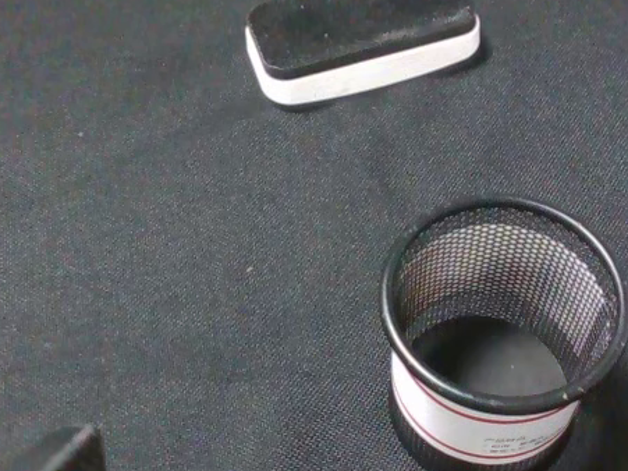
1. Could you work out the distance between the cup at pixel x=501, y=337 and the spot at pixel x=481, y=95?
15.6 cm or so.
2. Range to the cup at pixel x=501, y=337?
37.2 cm, roughly.
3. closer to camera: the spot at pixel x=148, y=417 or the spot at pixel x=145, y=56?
Closer: the spot at pixel x=148, y=417
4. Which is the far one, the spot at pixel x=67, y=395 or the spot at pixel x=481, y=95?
the spot at pixel x=481, y=95
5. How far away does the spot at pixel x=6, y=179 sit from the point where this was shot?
Maybe 46.2 cm.
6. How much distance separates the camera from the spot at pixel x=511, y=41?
Depth: 49.1 cm.
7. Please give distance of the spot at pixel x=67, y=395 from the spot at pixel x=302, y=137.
Close to 18.0 cm.
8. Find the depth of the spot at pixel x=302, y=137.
About 46.2 cm.
